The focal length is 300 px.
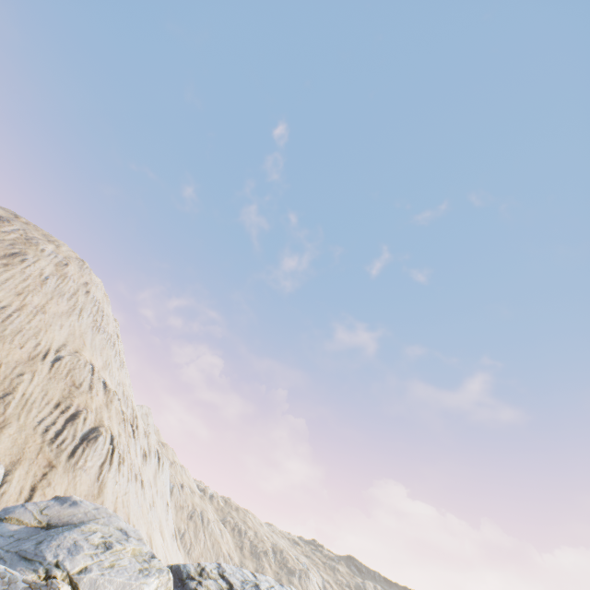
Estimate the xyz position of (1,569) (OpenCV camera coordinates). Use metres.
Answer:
(-10.88, 10.16, 10.93)

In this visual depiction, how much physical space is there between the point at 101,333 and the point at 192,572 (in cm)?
6359

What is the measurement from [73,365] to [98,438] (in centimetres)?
1570

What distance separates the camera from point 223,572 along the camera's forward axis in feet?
65.5

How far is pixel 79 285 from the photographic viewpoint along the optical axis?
68.2 metres

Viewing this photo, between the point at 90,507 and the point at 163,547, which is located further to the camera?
the point at 163,547

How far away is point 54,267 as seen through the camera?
203 feet

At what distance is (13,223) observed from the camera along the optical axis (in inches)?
2446

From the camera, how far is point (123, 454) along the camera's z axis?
43.7 metres

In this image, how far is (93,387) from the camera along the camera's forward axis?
48375 millimetres

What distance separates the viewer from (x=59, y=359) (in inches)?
1833

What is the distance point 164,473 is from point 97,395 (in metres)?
35.4

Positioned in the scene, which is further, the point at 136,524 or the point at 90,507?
the point at 136,524

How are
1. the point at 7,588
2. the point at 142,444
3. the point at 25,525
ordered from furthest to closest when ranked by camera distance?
the point at 142,444
the point at 25,525
the point at 7,588

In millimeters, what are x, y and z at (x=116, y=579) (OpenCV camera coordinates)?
(-7894, 12586, 13055)

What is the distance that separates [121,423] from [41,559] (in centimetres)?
4198

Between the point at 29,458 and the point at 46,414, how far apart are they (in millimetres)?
7555

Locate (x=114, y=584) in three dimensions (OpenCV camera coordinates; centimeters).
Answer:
(-789, 1266, 1292)

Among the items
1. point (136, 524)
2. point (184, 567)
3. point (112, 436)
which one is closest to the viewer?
point (184, 567)

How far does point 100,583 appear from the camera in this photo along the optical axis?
1263cm

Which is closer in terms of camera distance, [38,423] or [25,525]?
[25,525]

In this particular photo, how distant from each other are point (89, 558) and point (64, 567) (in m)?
1.22

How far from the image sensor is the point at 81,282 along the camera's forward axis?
2746 inches
